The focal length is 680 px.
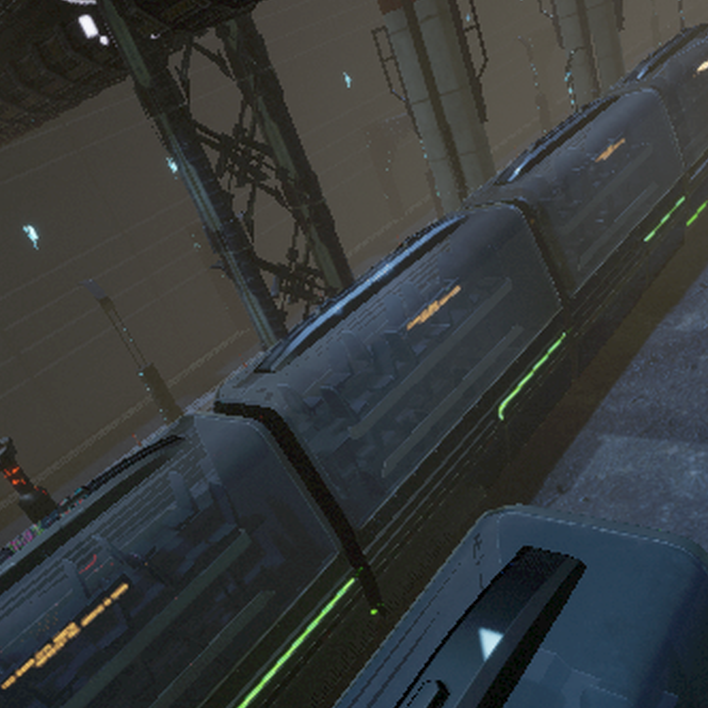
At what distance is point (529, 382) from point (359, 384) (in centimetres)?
407

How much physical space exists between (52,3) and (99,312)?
14285 millimetres

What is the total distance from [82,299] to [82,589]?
720 inches

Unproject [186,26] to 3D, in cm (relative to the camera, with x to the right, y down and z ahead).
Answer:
(-304, -586, 1333)

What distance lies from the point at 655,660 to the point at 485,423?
8.11m

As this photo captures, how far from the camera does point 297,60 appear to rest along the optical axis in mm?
33664

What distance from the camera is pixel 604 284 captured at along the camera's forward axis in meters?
17.7

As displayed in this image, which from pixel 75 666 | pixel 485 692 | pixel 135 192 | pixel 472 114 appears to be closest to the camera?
pixel 485 692

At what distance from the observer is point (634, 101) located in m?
20.9

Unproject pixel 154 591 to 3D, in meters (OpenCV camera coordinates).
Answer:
(-3.12, 3.77, 10.38)

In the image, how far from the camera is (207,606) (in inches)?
484

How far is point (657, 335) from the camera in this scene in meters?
19.7

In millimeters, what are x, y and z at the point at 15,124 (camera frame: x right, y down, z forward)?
(-8838, -5850, 18910)

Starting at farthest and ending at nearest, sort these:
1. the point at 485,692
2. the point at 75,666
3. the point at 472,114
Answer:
the point at 472,114
the point at 75,666
the point at 485,692

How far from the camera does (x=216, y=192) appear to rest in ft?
48.9

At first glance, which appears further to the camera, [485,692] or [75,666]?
[75,666]

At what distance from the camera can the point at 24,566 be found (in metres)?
8.62

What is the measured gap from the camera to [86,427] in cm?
2641

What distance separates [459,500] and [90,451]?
16.5 metres

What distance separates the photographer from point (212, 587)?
488 inches

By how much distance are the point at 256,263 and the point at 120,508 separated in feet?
30.9

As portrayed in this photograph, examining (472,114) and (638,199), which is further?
(472,114)

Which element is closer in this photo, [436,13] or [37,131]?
[436,13]
